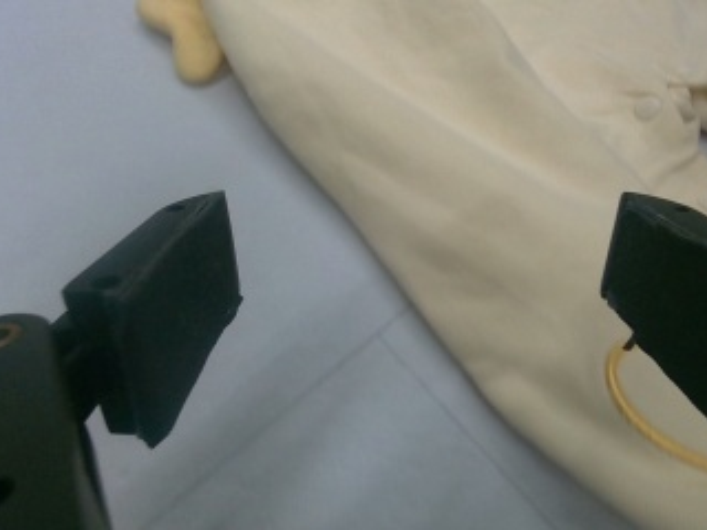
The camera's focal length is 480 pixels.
What's the straight distance from pixel x=191, y=464 over to pixel x=396, y=221? Measure in mm. 89mm
How far away from the viewer does pixel x=191, y=464 sit? Measure in mm. 128mm
Which object, pixel x=54, y=115 or pixel x=471, y=334, has more distance to the camera? Pixel x=54, y=115
What's the distance from my viewpoint to pixel x=674, y=135? Measure in mm. 169mm
Camera-to-pixel x=120, y=343 range? Measure in mm. 69mm
Measured from the camera, is pixel x=396, y=221 farther than pixel x=91, y=301? True or false? True
